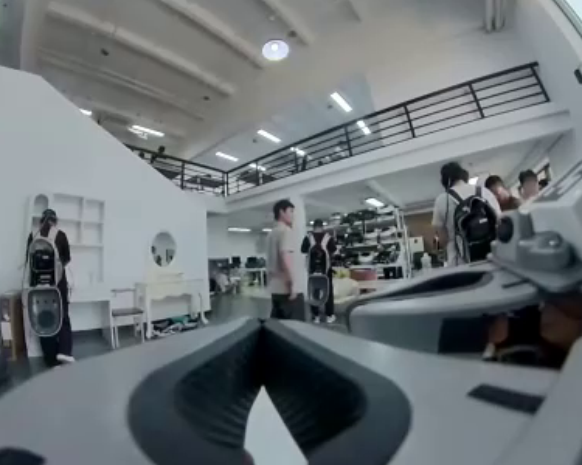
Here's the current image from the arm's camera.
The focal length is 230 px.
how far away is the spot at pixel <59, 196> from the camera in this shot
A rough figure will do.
From the viewpoint of this photo, the spot at pixel <59, 196> is 205 cm away.
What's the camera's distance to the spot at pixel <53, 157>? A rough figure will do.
Seen from the camera, the spot at pixel <53, 157> lies at a depth of 197 cm.
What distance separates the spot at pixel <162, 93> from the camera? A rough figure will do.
The spot at pixel <162, 93> is at a depth of 494 cm.
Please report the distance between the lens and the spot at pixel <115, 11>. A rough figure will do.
The spot at pixel <115, 11> has a depth from the camera of 255 cm.
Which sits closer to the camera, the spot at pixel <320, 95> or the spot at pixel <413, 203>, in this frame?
For the spot at pixel <320, 95> versus the spot at pixel <413, 203>, closer to the camera is the spot at pixel <320, 95>.
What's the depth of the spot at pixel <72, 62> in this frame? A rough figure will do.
From the lens, the spot at pixel <72, 62> is about 308 cm away.
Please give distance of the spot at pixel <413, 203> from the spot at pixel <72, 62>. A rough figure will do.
In the real scene, the spot at pixel <413, 203> and the spot at pixel <72, 62> are separated by 984 cm, point to point.
